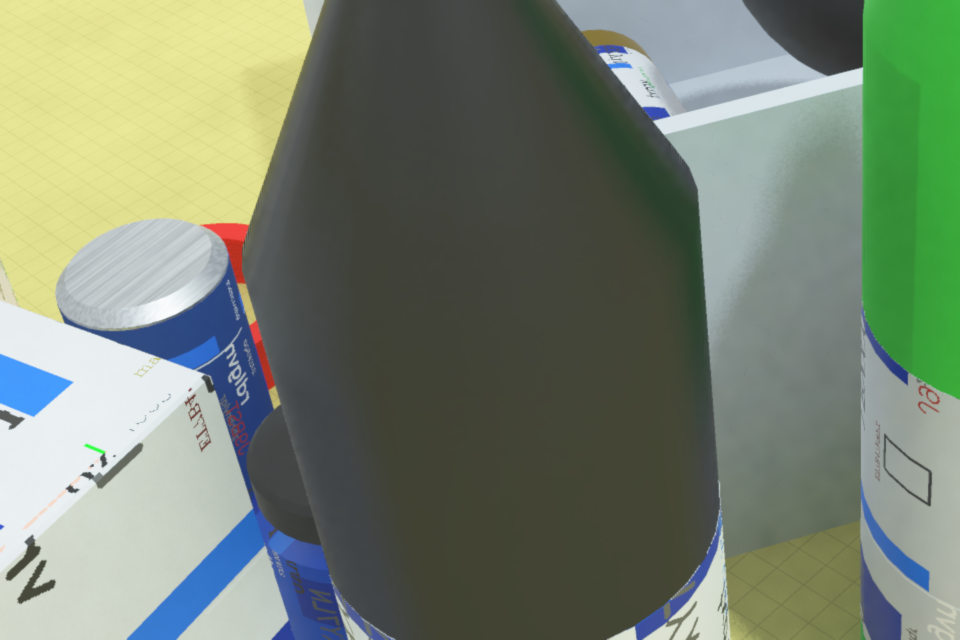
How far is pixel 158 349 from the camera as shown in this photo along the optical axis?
0.482 m

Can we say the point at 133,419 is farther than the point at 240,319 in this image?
No

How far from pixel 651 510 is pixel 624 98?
0.079 metres

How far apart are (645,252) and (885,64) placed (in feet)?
0.279

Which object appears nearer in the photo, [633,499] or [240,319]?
[633,499]

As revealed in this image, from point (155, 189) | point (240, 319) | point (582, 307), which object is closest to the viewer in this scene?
point (582, 307)

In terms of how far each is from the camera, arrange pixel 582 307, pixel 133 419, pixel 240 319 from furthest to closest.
pixel 240 319
pixel 133 419
pixel 582 307

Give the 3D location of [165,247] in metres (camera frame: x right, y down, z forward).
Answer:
(-0.095, -0.022, 0.498)

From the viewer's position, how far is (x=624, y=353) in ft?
0.949

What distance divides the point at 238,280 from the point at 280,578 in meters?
0.259

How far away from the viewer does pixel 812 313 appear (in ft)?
1.615

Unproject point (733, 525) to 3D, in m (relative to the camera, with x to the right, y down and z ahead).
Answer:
(0.083, 0.067, 0.539)

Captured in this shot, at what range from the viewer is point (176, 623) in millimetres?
328

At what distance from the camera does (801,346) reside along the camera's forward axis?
499 mm

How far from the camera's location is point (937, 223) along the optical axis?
34.4 centimetres

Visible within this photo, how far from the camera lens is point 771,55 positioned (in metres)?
0.786

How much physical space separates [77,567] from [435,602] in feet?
0.226

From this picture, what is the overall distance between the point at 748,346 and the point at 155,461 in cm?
23.3

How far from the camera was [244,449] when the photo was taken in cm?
51.8

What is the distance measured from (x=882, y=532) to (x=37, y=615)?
22.3 centimetres

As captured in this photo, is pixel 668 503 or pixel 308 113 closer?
pixel 308 113

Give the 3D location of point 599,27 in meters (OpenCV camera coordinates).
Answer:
(0.055, -0.135, 0.755)

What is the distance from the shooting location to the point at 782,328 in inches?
19.40
